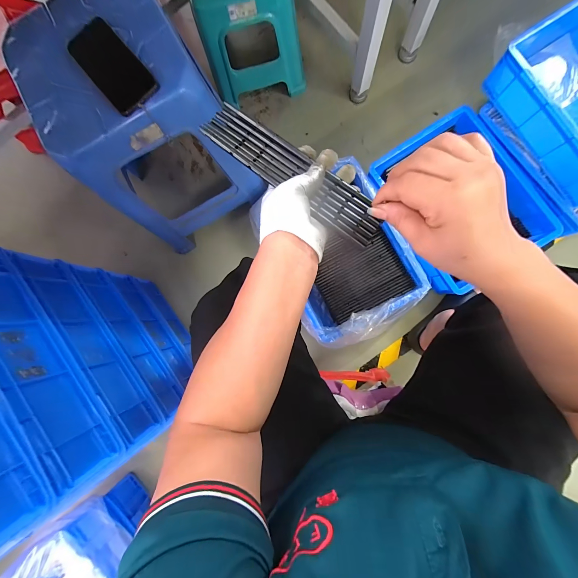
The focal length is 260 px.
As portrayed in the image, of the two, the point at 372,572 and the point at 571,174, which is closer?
the point at 372,572

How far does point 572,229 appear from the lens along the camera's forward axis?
25.82 inches

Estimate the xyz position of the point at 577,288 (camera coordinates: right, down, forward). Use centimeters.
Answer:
(24.9, -0.1, 22.6)

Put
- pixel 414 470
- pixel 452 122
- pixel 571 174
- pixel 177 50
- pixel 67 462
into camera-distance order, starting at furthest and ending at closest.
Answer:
pixel 452 122, pixel 571 174, pixel 177 50, pixel 67 462, pixel 414 470

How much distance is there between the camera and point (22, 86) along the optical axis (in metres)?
0.427

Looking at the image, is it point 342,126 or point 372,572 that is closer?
point 372,572

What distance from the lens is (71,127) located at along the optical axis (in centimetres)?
40.5

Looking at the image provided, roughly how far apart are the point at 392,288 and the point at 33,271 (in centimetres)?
74.3

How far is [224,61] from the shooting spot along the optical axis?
0.702 meters

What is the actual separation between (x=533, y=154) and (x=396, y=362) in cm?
64.0

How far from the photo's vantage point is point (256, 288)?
9.78 inches

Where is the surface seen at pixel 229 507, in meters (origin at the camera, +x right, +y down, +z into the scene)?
(-0.042, 0.155, 0.186)

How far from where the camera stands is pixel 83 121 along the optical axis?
0.407 meters

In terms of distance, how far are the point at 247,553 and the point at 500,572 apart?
15.2 cm

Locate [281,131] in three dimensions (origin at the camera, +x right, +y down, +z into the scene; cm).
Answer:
(-2.5, -49.9, 82.9)

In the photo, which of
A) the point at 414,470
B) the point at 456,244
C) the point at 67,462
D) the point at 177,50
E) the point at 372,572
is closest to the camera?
the point at 372,572

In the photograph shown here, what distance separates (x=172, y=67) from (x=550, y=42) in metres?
0.951

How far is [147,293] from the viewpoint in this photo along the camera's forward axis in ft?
2.404

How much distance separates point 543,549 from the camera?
159mm

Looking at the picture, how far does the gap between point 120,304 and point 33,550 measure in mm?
585

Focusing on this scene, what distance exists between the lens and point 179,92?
0.414 meters

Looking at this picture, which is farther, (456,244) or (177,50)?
(177,50)

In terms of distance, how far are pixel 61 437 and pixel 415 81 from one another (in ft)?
3.887
